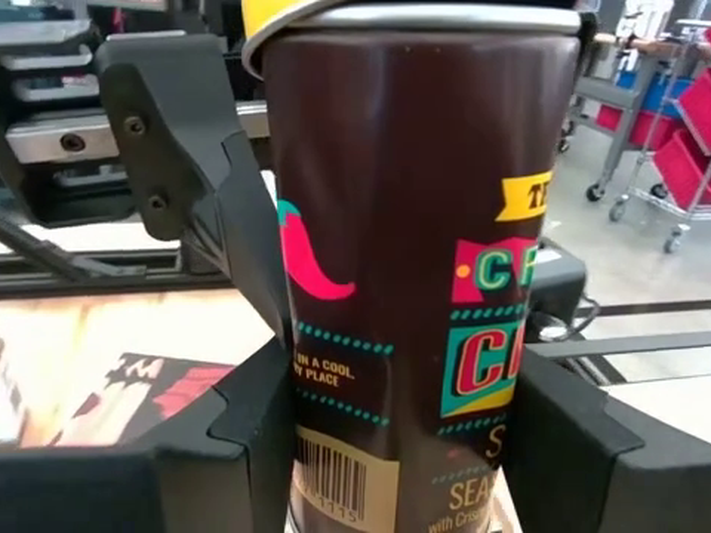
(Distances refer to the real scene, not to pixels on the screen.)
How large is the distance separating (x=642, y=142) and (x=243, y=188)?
11.195 ft

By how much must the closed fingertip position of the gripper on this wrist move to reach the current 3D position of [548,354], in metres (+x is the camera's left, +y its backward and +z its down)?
(-0.087, -0.131, 0.025)

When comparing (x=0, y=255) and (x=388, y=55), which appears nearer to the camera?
(x=388, y=55)

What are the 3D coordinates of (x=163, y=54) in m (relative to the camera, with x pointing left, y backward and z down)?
(0.044, -0.109, -0.049)

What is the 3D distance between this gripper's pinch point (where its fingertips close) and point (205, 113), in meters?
0.07

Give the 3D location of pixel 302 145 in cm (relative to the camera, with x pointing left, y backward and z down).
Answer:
(0.7, -6.7, -1.7)

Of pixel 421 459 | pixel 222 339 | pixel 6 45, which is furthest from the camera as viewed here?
pixel 222 339

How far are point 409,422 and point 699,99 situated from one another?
122.02 inches

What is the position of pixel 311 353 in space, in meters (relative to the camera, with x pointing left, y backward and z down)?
(0.007, -0.079, 0.014)

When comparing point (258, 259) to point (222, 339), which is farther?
point (222, 339)

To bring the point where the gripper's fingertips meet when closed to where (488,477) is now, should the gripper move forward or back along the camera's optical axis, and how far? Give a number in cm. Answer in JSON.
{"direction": "back", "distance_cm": 2.2}

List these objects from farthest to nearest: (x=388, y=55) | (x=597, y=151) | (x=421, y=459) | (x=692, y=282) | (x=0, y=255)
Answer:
1. (x=597, y=151)
2. (x=692, y=282)
3. (x=0, y=255)
4. (x=421, y=459)
5. (x=388, y=55)

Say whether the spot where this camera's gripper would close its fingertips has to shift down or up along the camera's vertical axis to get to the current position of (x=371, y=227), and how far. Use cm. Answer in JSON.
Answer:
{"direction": "up", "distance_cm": 2.5}

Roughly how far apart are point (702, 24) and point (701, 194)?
82.5cm

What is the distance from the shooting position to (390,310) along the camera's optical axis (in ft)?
0.23

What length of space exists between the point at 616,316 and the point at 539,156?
225.8 centimetres

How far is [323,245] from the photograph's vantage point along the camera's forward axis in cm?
7.1

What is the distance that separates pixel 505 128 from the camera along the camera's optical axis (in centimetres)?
6.2

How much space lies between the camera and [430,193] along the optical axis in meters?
0.06

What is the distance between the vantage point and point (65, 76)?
12.6cm

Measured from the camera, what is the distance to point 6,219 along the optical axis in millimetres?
488

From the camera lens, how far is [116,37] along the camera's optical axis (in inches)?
4.29

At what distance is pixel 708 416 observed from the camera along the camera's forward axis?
0.26 meters

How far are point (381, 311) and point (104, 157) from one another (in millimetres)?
116

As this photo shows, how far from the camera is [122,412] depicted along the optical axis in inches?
15.49

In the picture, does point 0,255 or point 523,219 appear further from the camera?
point 0,255

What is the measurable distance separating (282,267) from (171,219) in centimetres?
5.9
